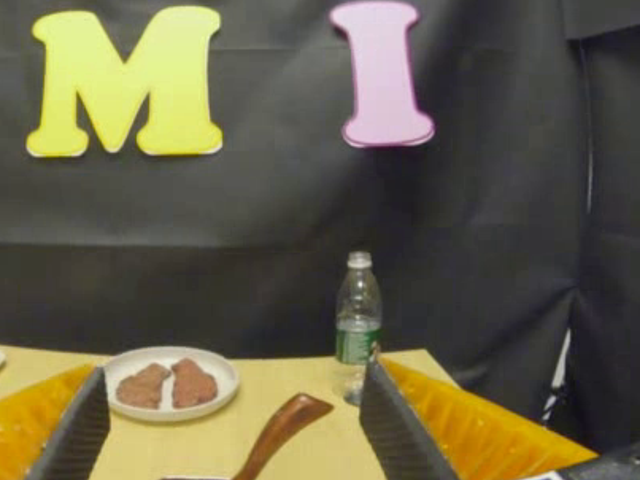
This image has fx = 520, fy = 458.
Operator: Depth to the bottle at pixel (356, 317), please. In centimeters, please.
Robot: 67.4 centimetres.
Operator: what is distance of point (234, 305) to the camera
In centimeters, please.
Robot: 90.0 centimetres.
Operator: Distance of point (396, 332) from the lens (centimeters)?
Robot: 99.2 centimetres.
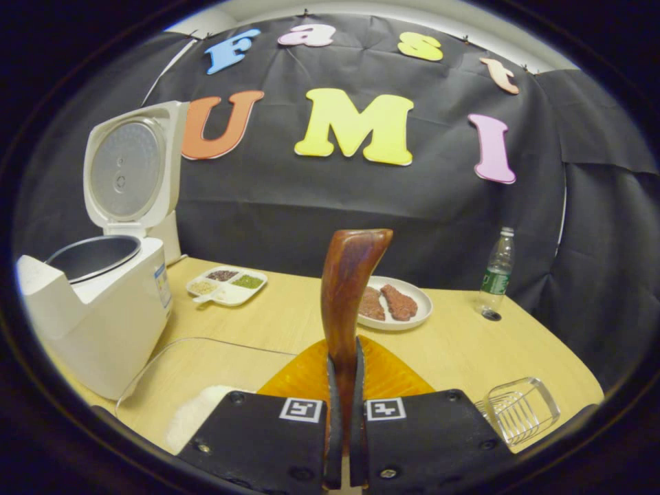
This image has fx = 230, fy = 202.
Operator: Depth to the green label at pixel (496, 279), please. In centimeters, please.
Robot: 37.8 centimetres.
Operator: what is distance of point (407, 152) to the camera
In centimeters, please.
Robot: 58.2 centimetres.
Operator: Distance of the pale wood-grain worktop at pixel (287, 320) from the lens (centimeters)?
Robot: 36.5 centimetres.
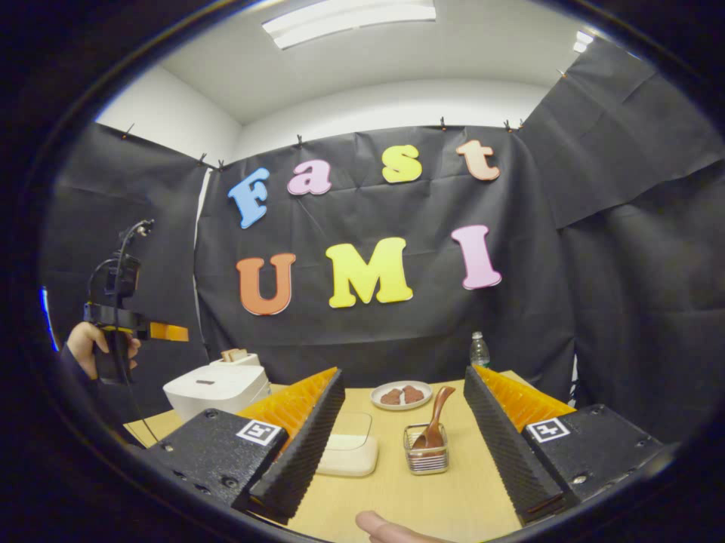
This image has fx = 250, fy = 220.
Operator: Depth to the bottle at pixel (478, 351), please. In centimeters, please.
Robot: 64.5 centimetres.
Operator: what is distance of point (294, 180) to the camera
In centimeters, please.
Robot: 120.2 centimetres.
Operator: Distance of point (522, 440) from the lens (centimeters)?
Robot: 5.3 centimetres.
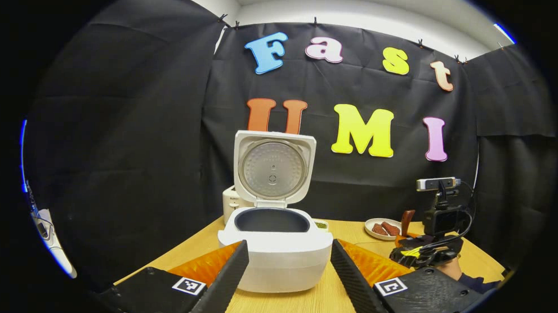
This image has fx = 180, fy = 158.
Operator: Depth to the white rice cooker at pixel (275, 252), please. In centimeters, please.
Robot: 24.1 centimetres.
Operator: what is distance of point (271, 138) to the camera
In centimeters, please.
Robot: 45.9 centimetres.
Operator: Distance of point (269, 185) from the lens (centimeters)?
Robot: 50.9 centimetres.
